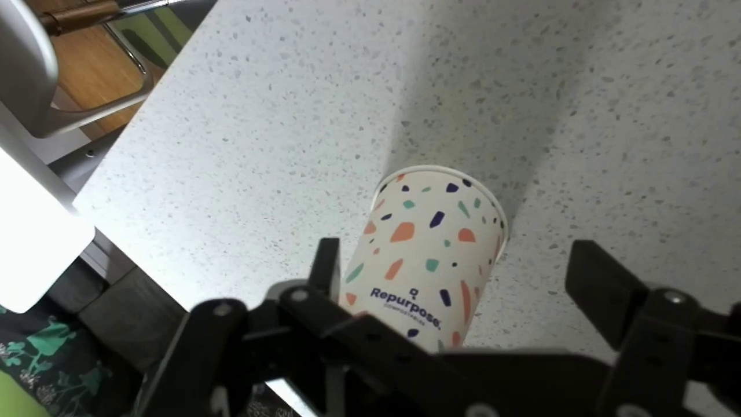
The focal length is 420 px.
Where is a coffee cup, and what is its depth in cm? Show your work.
Pixel: (425, 248)
Edge pixels: (365, 227), (487, 280)
Apparent size = sqrt((487 - 365)^2 + (280 - 227)^2) = 133 px
True size: about 7.0 cm
Distance from the camera = focal length * true size / apparent size = 420 * 7.0 / 133 = 22.1 cm
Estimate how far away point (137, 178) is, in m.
0.361
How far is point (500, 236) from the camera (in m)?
0.247
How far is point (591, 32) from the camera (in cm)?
18.3
